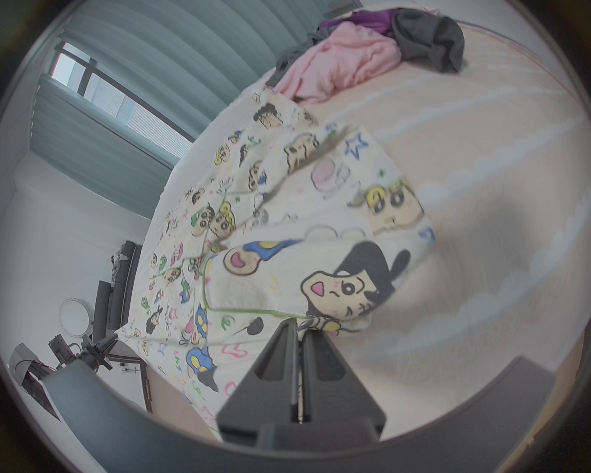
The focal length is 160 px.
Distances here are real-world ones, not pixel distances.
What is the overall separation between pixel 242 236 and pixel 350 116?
190mm

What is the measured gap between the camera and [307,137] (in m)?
0.145

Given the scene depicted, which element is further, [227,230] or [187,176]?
[187,176]

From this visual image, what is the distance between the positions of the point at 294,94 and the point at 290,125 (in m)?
0.093

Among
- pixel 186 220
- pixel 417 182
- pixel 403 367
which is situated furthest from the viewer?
pixel 186 220

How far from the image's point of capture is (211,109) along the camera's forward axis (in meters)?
1.103

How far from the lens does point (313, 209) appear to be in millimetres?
132

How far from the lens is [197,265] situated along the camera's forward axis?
0.201 meters

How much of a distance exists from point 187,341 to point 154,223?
2.852 ft

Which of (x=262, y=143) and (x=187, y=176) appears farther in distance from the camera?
(x=187, y=176)

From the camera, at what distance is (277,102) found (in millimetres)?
222

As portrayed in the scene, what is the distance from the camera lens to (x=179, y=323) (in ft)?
0.607

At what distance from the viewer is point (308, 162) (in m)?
0.148

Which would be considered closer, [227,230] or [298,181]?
[298,181]

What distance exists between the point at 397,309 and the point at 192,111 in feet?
6.071

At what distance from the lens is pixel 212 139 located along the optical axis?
22.32 inches

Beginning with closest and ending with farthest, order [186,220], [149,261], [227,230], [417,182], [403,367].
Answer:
[403,367], [417,182], [227,230], [186,220], [149,261]

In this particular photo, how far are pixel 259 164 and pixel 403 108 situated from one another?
0.585 feet

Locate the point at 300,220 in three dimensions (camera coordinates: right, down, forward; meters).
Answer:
(0.005, -0.014, 0.136)

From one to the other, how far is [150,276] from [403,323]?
59.9 cm

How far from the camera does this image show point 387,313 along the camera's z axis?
0.266 ft

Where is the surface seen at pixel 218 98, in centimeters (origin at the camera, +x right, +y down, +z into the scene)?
(-66.3, -120.6, 102.6)

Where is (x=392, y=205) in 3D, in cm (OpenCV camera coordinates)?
(6.6, -2.1, 9.7)
